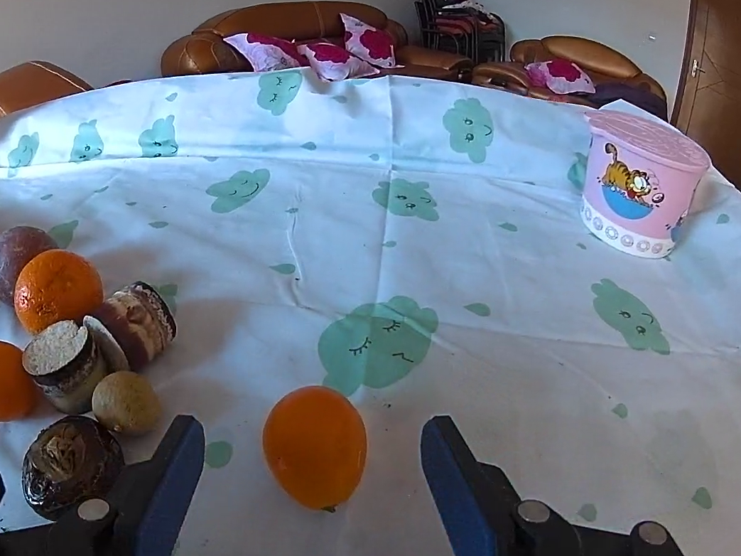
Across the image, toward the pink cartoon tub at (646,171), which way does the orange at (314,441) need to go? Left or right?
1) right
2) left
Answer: 1
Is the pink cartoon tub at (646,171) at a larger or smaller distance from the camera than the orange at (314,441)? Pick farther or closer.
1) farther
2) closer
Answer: 1
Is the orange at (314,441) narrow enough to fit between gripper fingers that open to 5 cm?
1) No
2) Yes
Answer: 2
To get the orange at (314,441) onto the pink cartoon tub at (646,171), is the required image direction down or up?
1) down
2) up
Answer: 2
